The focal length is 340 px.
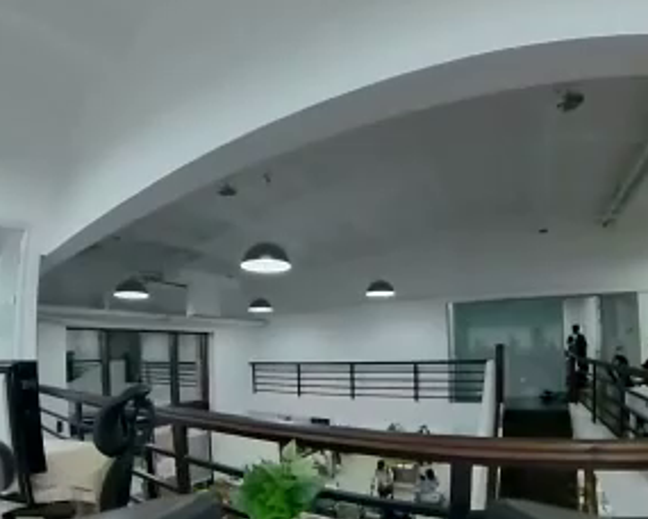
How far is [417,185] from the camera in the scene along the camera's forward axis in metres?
4.534

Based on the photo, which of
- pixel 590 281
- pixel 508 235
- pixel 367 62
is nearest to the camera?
pixel 367 62

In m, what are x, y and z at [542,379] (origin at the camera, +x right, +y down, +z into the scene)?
(3.877, 1.984, 5.045)

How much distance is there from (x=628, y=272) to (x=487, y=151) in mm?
3321

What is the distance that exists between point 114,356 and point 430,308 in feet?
20.181

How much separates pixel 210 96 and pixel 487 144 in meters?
3.062

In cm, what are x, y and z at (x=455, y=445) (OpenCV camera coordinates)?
(37.0, 50.9, 80.9)

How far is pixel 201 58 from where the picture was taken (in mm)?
1906

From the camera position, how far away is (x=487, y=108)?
10.080ft

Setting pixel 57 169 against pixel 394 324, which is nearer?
pixel 57 169

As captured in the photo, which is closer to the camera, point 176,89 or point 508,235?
point 176,89

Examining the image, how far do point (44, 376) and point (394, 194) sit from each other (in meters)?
5.900

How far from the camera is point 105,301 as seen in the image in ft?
16.657

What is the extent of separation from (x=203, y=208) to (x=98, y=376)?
3808mm

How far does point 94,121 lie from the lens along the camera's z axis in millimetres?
2713

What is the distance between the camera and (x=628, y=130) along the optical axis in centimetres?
279.5

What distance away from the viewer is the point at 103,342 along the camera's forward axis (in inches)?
223.17

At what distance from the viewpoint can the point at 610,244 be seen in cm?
456.1

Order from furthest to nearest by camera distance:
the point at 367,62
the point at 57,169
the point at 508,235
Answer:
the point at 508,235 → the point at 57,169 → the point at 367,62

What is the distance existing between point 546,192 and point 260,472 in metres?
5.043

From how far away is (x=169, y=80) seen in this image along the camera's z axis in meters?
2.054

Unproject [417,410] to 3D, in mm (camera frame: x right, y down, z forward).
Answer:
(1816, 2903, 5974)
